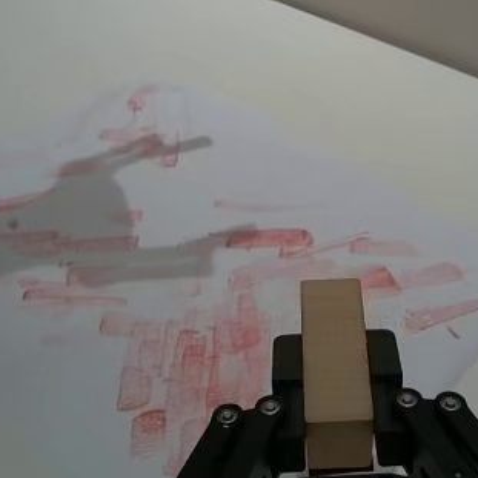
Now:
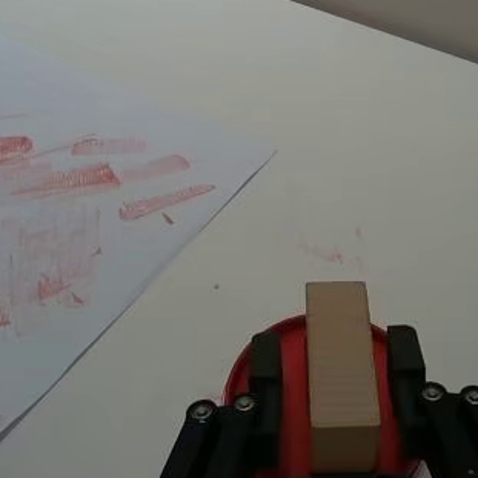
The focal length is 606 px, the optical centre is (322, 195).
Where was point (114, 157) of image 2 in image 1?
[390, 260]
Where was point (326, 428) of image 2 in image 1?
moved
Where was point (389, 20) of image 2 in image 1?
out of view
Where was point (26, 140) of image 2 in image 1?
[307, 234]
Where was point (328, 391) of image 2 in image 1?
moved
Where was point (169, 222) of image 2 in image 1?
[455, 336]
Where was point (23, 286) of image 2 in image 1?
hidden
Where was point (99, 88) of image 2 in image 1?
[364, 184]
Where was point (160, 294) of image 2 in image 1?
hidden
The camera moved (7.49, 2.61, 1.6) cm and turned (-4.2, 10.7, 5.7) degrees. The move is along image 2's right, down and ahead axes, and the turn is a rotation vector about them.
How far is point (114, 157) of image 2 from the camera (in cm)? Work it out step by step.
Match in image 1: (390, 260)
Lens distortion: small
Corrected for the turn = (390, 260) rotated by (4.2, -10.7, -5.7) degrees = (280, 214)
Shift in x = 280 - 114 = 166 px
Pixels from centre = 280 - 322 = -42 px
Depth = (focal length × move right - pixels from centre × move ahead) / shift = (606 × 7.49 - (-42) × 1.6) / 166 = (4538.94 - (-67.2)) / 166 = 4606.14 / 166 = 27.7 cm
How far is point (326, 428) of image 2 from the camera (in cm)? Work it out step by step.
Match in image 1: it moved, so can't triangulate
Estimated depth ≈ 14.0 cm
